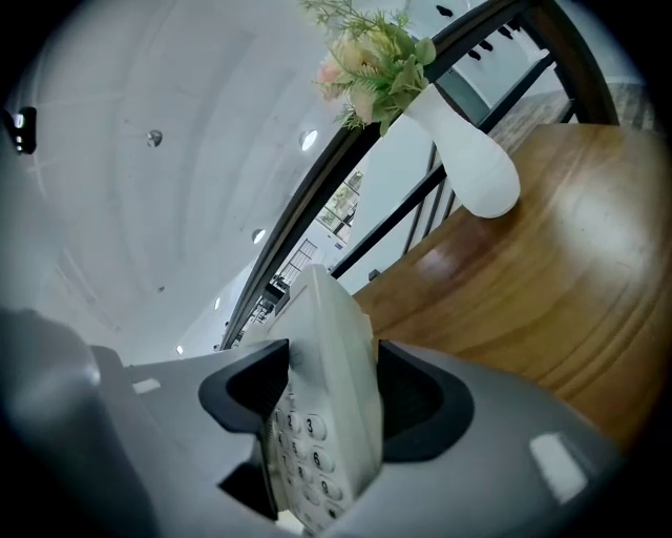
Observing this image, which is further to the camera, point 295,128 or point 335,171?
point 295,128

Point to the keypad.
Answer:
(299, 461)

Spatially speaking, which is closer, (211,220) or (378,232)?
(378,232)

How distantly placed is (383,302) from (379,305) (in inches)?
0.59

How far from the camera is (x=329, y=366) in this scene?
6.7 centimetres

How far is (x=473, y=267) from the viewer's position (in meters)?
0.23

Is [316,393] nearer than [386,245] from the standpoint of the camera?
Yes

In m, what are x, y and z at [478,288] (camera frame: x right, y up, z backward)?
(0.228, -0.033, -0.201)

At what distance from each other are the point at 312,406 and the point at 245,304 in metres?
0.94

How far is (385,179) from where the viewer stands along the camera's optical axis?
1.66 metres

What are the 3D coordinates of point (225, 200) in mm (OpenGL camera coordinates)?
(-3048, 1883, -3709)

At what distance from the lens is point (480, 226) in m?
0.25

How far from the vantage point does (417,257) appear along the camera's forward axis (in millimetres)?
389

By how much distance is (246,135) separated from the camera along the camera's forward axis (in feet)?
9.29

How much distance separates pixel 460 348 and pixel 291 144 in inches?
193.75

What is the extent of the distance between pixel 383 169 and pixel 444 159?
176.1cm

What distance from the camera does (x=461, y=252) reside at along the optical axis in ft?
0.88

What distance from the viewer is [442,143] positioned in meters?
0.20
